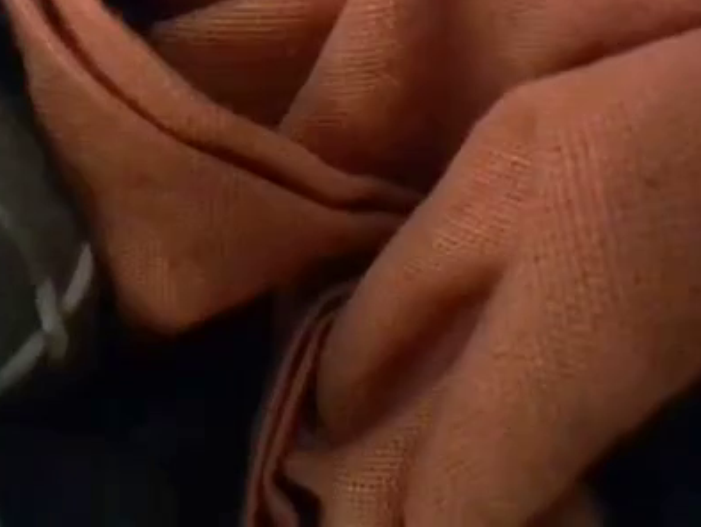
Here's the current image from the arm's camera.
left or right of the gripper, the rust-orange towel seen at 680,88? right
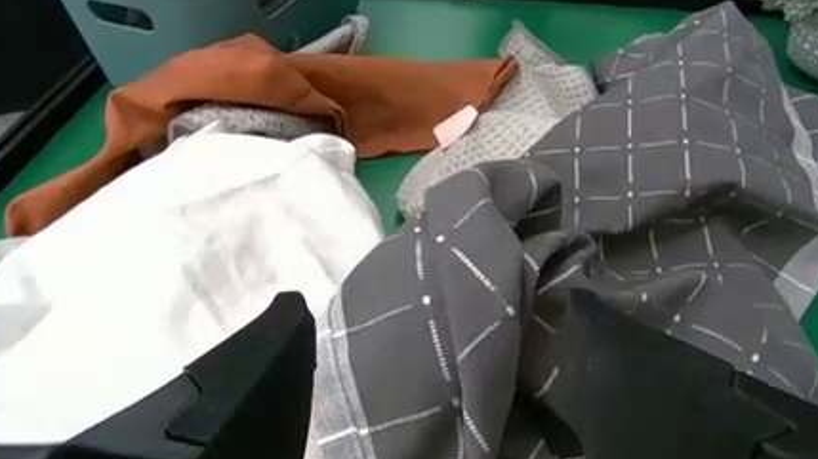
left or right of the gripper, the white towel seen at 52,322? left
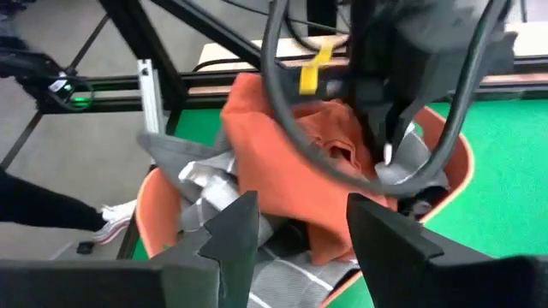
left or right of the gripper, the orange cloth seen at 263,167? left
